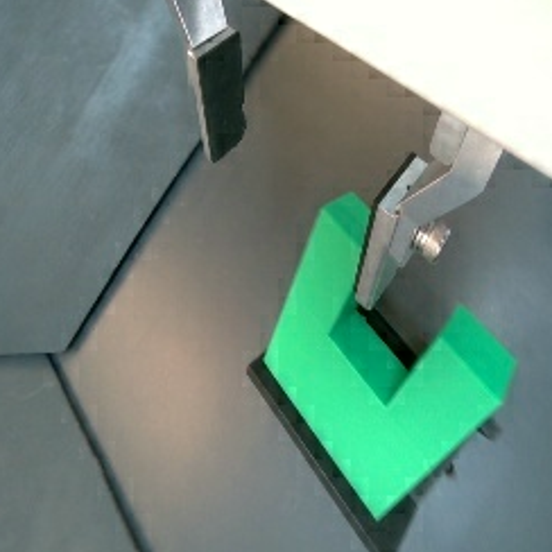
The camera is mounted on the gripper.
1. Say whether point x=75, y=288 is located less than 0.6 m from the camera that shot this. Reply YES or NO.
YES
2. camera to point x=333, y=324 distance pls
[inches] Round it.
roughly 8 in
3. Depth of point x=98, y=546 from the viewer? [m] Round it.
roughly 0.27 m
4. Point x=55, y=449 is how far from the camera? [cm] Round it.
roughly 29 cm
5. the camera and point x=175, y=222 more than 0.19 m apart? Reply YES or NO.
YES
